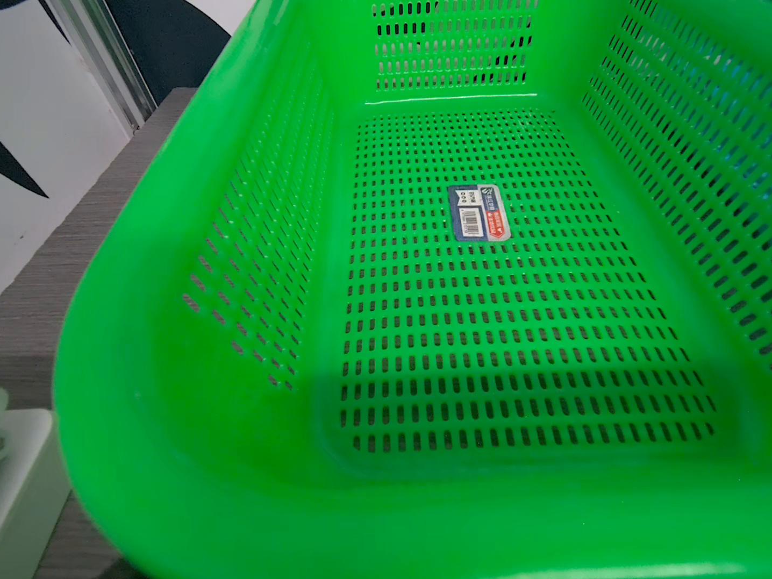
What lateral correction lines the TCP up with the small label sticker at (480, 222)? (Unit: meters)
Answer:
0.060 right
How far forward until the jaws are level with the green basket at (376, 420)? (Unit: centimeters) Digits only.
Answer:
5.5
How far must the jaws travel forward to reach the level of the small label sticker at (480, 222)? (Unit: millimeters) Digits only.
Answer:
164
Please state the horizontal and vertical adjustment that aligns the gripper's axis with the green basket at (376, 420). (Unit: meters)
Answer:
0.003 left / 0.020 down
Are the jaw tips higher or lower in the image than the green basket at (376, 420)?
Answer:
lower
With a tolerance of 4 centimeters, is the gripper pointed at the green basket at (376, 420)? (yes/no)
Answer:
yes
